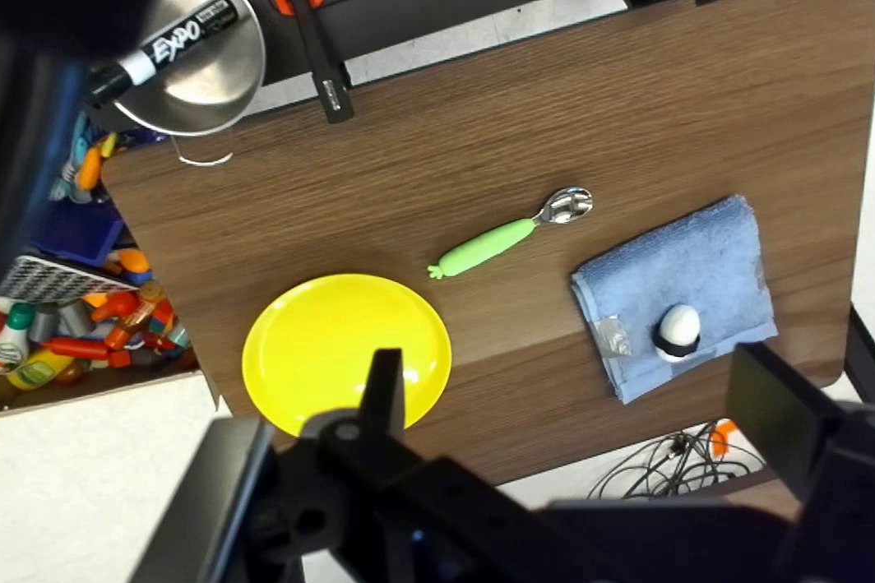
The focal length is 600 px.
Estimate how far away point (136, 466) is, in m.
1.441
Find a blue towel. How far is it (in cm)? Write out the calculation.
Location: (674, 267)
Edges: (593, 338), (762, 261)
Span in the image = √((762 − 593)² + (338 − 261)²) = 186 px
True span ≈ 17.3 cm
Depth = focal length × true span ÷ span in the image = 600 × 17.3 ÷ 186 = 55.8 cm
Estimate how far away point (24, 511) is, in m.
1.453
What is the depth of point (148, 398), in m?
1.349
